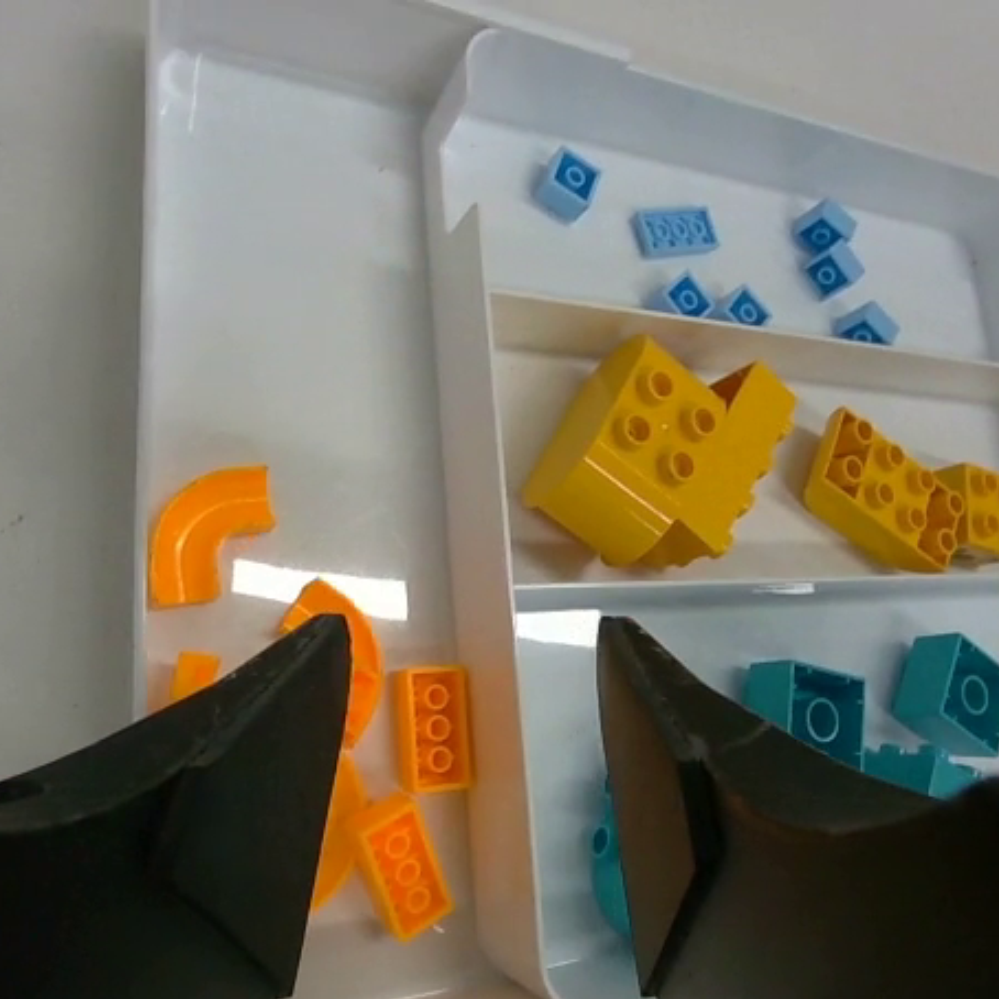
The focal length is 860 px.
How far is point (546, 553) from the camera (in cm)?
25.5
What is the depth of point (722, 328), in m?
0.264
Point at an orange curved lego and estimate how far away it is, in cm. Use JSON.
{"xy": [221, 505], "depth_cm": 21.3}
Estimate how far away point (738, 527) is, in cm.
28.9
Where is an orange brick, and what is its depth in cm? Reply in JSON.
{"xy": [432, 694], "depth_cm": 22.8}
